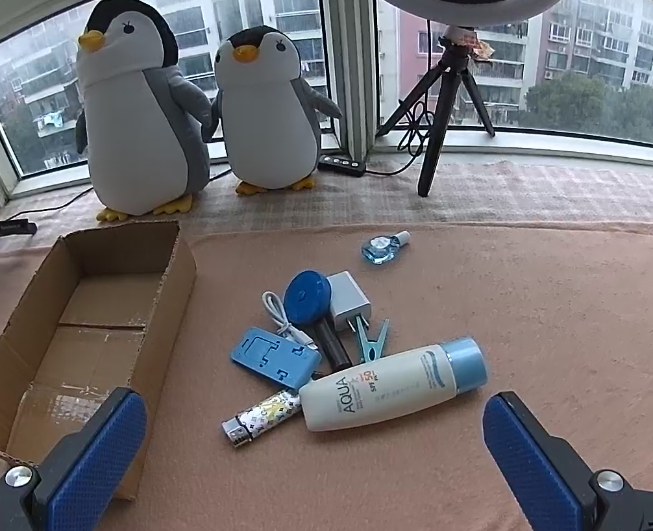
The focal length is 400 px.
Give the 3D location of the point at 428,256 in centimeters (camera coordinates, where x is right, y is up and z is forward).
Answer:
(10.7, 0.9, 41.3)

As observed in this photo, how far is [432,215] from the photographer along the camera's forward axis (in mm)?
466

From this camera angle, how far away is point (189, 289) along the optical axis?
39.0 cm

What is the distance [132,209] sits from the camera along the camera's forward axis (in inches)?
19.68

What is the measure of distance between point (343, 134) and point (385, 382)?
0.388 m

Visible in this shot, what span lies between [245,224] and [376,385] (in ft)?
0.896

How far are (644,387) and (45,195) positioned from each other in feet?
2.991

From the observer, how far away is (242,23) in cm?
47.2

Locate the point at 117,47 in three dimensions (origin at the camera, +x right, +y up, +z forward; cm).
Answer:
(-24.6, 26.3, 37.8)

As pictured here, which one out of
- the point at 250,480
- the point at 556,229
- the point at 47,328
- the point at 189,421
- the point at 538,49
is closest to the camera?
the point at 250,480

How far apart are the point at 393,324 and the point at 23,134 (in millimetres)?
734

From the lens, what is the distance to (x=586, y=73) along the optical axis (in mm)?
495

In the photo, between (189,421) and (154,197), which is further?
(154,197)

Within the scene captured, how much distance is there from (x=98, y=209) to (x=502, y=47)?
0.656 metres

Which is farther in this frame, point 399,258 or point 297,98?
point 297,98

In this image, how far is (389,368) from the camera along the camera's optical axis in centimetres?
28.7

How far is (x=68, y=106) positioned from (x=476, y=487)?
0.763m

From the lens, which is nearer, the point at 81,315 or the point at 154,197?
the point at 81,315

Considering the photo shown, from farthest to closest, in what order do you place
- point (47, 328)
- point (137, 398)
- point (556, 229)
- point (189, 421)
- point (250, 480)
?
point (556, 229) > point (47, 328) > point (189, 421) > point (250, 480) > point (137, 398)

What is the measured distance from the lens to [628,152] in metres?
0.553

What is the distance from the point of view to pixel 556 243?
16.29 inches

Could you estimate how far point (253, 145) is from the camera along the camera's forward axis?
473mm

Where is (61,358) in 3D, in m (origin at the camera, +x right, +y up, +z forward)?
(-0.270, -0.093, 0.337)
